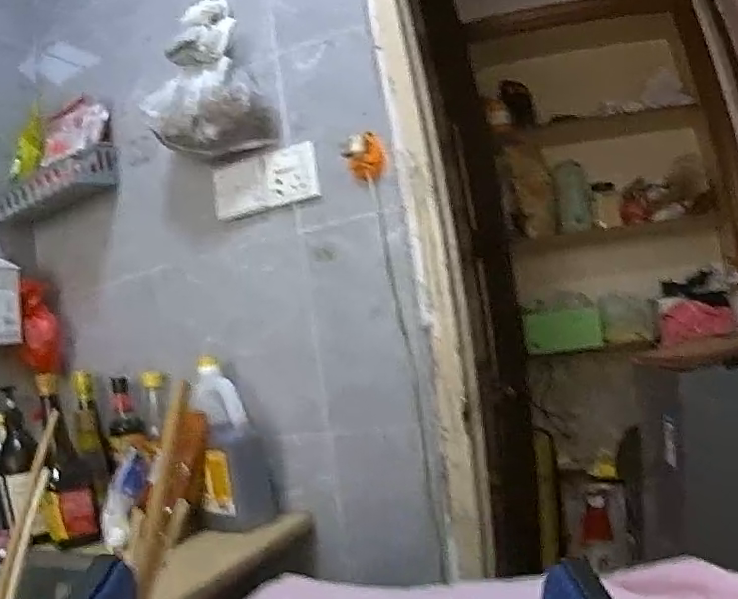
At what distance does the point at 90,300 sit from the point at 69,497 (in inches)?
15.41

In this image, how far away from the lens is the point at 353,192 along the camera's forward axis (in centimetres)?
87.2

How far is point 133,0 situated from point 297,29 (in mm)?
392

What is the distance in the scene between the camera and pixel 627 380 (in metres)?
1.941

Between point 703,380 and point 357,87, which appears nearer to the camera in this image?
point 357,87

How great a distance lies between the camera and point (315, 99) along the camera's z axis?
89.7 cm

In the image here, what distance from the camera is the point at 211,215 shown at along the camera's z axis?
95.2cm

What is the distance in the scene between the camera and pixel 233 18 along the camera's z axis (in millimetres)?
954

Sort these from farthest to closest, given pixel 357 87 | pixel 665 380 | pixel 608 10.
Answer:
1. pixel 608 10
2. pixel 665 380
3. pixel 357 87

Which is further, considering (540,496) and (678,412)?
(540,496)

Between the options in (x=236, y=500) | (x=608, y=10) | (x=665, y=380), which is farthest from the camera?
(x=608, y=10)

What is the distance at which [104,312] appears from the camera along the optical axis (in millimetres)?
1032

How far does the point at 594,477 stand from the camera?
1.884 m

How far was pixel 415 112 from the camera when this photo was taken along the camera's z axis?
85.5cm

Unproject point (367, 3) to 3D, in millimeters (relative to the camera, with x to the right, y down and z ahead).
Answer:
(3, -464, 875)

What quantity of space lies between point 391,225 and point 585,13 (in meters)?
1.603

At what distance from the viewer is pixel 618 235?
1.974m

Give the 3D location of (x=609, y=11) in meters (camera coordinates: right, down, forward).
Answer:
(0.849, -1.050, 1.893)

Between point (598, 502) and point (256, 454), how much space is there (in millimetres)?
1188

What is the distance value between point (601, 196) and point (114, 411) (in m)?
1.693

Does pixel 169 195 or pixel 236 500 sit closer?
pixel 236 500

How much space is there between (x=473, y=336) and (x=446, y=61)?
1.143m

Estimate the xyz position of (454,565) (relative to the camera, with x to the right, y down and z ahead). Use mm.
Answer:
(126, 374, 806)
